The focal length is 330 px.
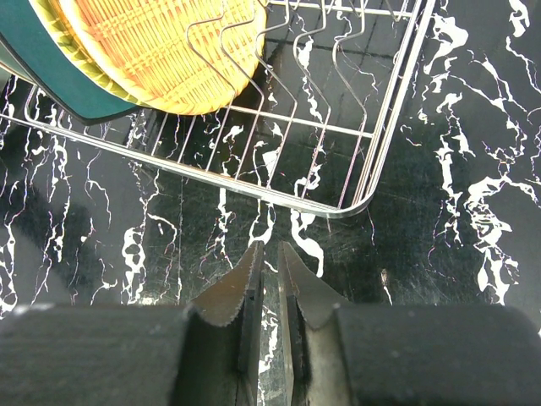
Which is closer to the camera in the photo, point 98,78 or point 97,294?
point 98,78

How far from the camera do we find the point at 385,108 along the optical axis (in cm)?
28.2

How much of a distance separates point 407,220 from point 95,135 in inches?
13.07

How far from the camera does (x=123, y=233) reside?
1.075ft

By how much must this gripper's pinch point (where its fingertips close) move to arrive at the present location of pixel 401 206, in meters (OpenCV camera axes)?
(0.104, -0.019, 0.115)

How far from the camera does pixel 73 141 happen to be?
1.216 ft

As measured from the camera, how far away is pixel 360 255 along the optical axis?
0.869 feet

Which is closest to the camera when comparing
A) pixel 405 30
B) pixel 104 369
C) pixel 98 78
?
pixel 104 369

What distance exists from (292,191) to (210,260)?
9.6 cm

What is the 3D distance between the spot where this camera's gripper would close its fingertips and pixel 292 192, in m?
0.15

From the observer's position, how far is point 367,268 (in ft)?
0.86

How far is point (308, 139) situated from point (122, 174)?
19.6 centimetres

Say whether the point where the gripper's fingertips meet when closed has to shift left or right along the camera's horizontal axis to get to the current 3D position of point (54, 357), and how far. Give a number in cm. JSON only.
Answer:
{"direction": "left", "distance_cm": 1.9}

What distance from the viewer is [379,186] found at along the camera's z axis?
27.2cm

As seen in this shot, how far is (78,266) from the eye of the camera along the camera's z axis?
1.095 feet

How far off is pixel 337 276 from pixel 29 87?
43.5cm

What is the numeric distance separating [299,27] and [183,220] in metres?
0.22

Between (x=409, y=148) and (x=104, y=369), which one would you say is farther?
(x=409, y=148)

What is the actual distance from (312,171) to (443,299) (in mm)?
143

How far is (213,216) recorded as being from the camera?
306mm

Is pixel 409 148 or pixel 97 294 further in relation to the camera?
pixel 97 294

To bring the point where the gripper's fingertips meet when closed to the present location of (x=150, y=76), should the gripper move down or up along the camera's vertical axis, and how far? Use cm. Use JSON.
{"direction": "up", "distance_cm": 11.4}

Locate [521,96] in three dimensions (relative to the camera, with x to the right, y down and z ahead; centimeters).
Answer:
(19.6, -8.7, 25.8)

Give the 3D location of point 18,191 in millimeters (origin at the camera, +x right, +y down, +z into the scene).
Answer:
(-295, -17, 377)

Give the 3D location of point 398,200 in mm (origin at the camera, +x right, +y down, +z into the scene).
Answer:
(100, -5, 266)

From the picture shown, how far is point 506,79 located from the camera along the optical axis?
26.3 centimetres

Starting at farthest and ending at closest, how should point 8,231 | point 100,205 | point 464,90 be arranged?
point 8,231 → point 100,205 → point 464,90
